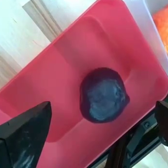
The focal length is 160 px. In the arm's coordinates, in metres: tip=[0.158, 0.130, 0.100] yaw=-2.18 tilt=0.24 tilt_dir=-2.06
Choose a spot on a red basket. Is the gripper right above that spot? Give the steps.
Red basket: pixel (53, 66)
Going straight down, the gripper lands at: (77, 70)
Offset right in the image ≈ -0.030 m
Offset up in the image ≈ 0.007 m
Image right, in the arm's axes = (cos(yaw), sin(yaw)) = (cos(-2.18), sin(-2.18)) = (-0.572, -0.820)
Image up, in the arm's axes = (-sin(yaw), cos(yaw)) = (0.820, -0.572)
Move = offset right * image right + offset up * image up = -0.030 * (-0.572, -0.820) + 0.007 * (0.820, -0.572) = (0.023, 0.021) m
New position = tip + move = (0.158, 0.130) + (0.023, 0.021) = (0.181, 0.151) m
Distance to move = sqrt(0.023^2 + 0.021^2) = 0.031 m
Lined up (within 0.02 m)? 0.031 >= 0.02, so no
